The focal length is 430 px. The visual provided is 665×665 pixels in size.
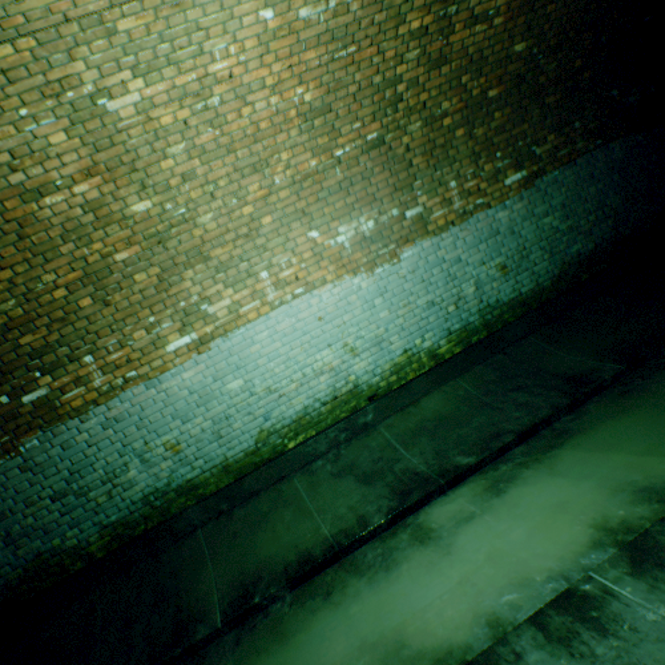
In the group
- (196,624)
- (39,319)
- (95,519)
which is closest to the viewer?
(196,624)

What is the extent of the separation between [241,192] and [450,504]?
3.94m

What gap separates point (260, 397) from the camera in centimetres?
517

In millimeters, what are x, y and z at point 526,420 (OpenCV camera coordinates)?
(2101, 983, 4729)

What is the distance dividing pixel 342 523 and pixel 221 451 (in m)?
1.72

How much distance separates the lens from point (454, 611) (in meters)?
2.96

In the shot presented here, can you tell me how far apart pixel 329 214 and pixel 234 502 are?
12.1 ft

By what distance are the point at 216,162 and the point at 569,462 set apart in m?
4.54

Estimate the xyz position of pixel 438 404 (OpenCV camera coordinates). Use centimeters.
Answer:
(134, 95, 550)

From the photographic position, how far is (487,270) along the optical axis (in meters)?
6.15

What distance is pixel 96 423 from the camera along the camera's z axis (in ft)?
15.0

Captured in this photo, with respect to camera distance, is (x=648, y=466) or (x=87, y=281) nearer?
(x=648, y=466)

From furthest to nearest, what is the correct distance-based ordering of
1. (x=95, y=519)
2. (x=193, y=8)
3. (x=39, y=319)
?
(x=95, y=519) → (x=39, y=319) → (x=193, y=8)

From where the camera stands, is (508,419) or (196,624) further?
(508,419)

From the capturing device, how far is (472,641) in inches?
106

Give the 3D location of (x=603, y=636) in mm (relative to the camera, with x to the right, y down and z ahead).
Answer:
(1468, 1660, 2290)

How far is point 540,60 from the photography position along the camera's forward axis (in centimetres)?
597

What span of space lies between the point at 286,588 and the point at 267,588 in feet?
0.58

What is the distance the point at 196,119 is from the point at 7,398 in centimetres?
347

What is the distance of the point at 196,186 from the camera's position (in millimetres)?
4531

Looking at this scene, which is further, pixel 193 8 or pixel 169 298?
pixel 169 298

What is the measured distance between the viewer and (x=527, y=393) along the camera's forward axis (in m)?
5.24

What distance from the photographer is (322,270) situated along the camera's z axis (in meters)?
5.37
